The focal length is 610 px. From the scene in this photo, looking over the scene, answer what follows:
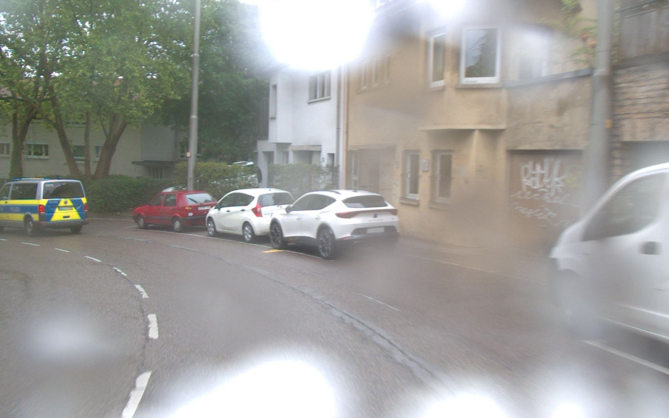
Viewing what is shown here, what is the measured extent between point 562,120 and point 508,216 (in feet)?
9.04

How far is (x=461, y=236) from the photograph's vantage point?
15.2 meters

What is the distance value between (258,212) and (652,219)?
520 inches

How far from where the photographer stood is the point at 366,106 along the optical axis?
20413 millimetres

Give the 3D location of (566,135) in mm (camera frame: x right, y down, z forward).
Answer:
(4763, -1434, 12466)

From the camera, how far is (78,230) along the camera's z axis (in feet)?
71.4

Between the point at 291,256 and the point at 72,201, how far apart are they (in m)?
11.0

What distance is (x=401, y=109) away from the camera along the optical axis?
18.1 metres

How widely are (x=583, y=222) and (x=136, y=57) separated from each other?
2238cm

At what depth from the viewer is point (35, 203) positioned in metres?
21.5

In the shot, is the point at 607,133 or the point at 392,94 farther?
the point at 392,94

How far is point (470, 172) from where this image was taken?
1482 centimetres

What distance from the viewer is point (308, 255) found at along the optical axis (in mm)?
14860

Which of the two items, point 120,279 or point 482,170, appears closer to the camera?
point 120,279

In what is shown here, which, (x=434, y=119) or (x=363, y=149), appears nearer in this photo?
(x=434, y=119)

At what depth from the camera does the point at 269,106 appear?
31.6m

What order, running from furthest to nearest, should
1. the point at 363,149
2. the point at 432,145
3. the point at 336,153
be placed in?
the point at 336,153 > the point at 363,149 > the point at 432,145

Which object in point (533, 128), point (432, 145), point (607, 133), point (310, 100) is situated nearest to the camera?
point (607, 133)

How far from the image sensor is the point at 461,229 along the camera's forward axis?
49.7ft

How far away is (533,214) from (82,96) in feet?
62.5

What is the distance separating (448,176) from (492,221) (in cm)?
378

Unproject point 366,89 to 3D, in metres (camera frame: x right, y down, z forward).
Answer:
(1.07, -3.79, 20.22)

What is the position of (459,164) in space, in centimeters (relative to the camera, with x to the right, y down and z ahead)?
(315, -107, 1528)
